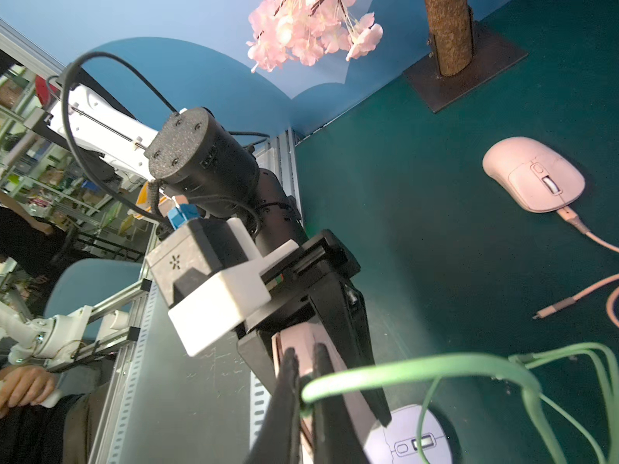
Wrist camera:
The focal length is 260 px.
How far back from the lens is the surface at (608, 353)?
9.8 inches
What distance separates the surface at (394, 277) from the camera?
14.9 inches
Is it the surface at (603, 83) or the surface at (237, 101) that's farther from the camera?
the surface at (237, 101)
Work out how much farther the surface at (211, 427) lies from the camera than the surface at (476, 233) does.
3.6 inches
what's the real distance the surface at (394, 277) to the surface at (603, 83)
13.7 inches
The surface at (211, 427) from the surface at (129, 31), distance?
27.3 inches
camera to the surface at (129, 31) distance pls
18.7 inches
